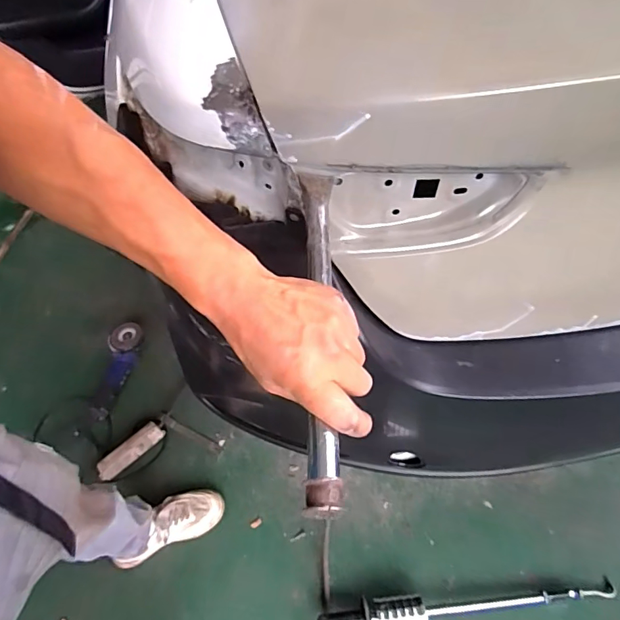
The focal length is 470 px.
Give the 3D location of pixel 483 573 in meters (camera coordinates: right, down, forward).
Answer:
(0.388, 0.587, 1.100)

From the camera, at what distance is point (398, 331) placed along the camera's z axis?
2.041ft

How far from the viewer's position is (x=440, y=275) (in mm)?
538

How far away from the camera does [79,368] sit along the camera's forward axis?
4.904 feet

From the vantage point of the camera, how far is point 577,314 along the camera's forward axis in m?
0.606

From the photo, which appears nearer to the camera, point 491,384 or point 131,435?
point 491,384

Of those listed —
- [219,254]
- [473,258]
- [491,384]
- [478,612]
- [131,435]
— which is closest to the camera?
[219,254]

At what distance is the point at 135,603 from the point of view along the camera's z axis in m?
1.100

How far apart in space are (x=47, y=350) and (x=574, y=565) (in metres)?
1.608

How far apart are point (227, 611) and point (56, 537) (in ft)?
2.163

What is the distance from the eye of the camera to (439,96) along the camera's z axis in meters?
0.382

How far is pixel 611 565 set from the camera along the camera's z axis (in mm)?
1107

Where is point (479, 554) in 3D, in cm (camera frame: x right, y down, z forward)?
(38.8, 55.8, 112.5)

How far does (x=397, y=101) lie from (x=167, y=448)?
1171mm

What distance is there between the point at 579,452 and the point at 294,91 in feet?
2.361

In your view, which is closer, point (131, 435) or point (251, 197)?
point (251, 197)

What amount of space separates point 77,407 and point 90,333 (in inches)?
10.87

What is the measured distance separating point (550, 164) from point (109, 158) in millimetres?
392

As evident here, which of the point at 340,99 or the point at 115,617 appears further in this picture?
the point at 115,617

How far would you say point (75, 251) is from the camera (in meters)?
1.885

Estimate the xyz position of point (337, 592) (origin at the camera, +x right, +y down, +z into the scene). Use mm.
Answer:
(59, 621, 1078)

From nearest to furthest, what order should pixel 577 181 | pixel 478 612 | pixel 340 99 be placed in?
1. pixel 340 99
2. pixel 577 181
3. pixel 478 612

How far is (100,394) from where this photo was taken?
140.7cm
